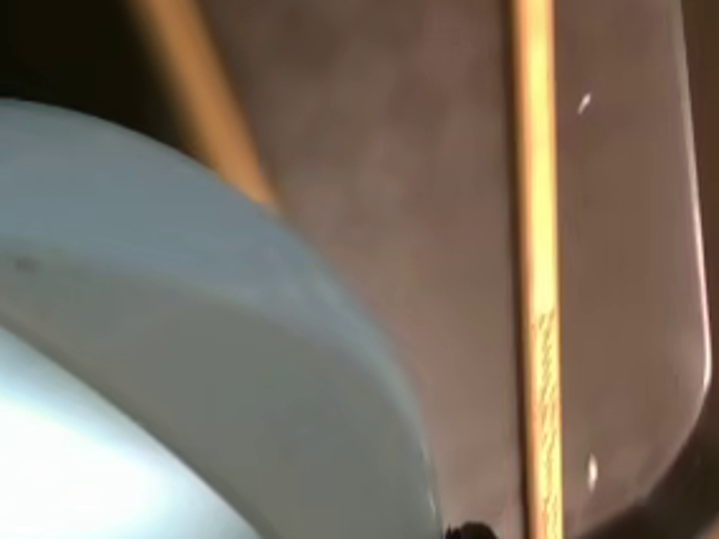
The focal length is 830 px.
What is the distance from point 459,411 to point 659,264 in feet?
0.197

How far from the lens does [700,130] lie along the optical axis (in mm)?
183

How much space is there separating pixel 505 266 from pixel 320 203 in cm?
4.5

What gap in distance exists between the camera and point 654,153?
181mm

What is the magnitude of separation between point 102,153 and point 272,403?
38 millimetres

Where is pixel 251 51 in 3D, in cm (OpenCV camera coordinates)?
(-1.8, -3.7, 14.0)

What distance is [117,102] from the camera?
134mm

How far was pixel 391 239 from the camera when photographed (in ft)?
0.529

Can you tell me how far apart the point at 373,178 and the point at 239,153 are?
0.026 meters

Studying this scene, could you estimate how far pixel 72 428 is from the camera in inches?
4.89

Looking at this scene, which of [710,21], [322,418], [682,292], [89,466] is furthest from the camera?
[682,292]

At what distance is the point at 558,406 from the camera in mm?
189

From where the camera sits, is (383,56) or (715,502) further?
(715,502)

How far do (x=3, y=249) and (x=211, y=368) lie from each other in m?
0.018

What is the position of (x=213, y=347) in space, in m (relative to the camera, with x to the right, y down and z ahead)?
(-0.012, 0.007, 0.072)

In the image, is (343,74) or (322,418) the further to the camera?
(343,74)

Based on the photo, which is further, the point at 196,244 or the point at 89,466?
the point at 89,466

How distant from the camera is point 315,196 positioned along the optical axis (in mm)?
152

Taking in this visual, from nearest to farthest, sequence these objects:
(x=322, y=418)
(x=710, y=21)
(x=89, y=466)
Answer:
(x=322, y=418) → (x=89, y=466) → (x=710, y=21)

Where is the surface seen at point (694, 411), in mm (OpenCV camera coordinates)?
(89, 38, 211)

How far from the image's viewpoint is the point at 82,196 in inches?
3.18

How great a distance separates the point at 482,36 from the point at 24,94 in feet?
0.266

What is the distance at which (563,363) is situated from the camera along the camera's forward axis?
18.8cm
